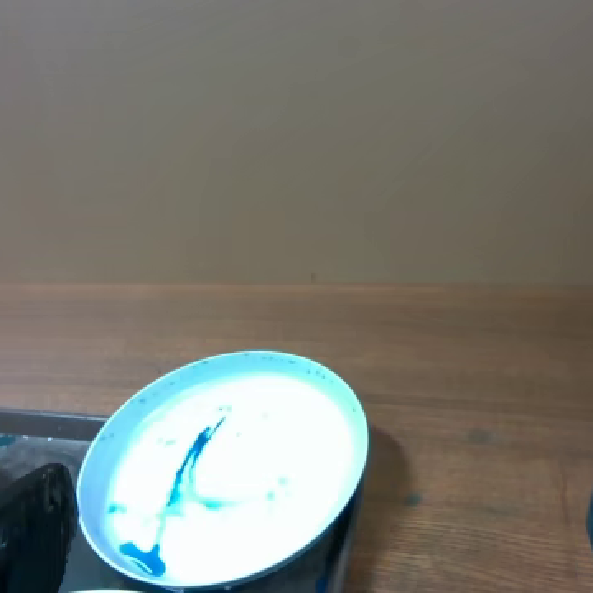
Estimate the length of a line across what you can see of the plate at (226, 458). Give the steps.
Real span ≈ 17.7 cm
Opposite edges: (88, 538), (358, 403)
Span in pixels = √((358 − 88)² + (538 − 403)²) = 302 px
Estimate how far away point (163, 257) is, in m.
0.671
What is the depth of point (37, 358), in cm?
53.5
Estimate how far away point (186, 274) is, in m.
0.676
